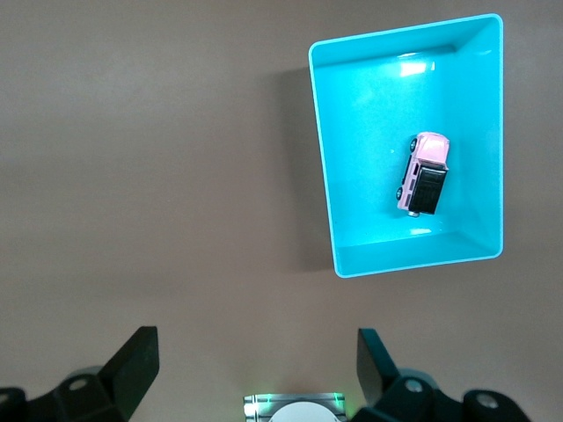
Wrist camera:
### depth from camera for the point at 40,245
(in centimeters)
Approximately 58.6 cm

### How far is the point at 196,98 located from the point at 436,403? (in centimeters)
Approximately 52.1 cm

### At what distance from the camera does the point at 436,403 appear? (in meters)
Approximately 0.099 m

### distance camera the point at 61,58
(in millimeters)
Approximately 518 mm

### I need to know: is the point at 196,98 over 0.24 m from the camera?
Yes

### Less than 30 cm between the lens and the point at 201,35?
No

